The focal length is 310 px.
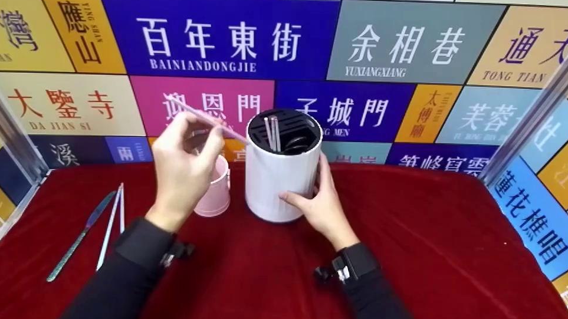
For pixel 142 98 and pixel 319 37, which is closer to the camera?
pixel 319 37

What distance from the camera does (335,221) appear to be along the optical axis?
575 mm

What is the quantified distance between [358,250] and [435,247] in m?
0.242

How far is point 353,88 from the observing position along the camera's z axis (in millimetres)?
693

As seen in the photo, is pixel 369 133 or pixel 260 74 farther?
pixel 369 133

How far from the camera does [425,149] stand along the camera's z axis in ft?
2.726

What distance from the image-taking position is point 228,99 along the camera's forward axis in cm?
69.6

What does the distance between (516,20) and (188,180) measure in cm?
66.3

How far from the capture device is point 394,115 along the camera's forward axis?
0.748 m

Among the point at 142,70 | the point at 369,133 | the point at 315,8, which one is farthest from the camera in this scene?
the point at 369,133

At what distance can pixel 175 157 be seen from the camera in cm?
39.8

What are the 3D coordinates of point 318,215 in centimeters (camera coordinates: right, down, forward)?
(6.5, 10.6, 58.2)

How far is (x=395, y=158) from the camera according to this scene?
841 millimetres

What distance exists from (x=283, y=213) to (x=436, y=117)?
432mm

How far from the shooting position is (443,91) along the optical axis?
27.85 inches

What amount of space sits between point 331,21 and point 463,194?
542 mm

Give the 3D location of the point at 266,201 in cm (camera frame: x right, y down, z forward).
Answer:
(-3.6, 8.6, 64.3)

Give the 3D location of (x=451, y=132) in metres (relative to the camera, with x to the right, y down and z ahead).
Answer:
(0.416, -0.066, 0.786)

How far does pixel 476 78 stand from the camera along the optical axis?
68.8cm

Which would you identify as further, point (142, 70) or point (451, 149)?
point (451, 149)

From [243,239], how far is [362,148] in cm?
38.4

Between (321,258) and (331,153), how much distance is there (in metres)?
0.289

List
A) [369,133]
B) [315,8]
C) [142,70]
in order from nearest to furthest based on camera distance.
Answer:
[315,8] < [142,70] < [369,133]
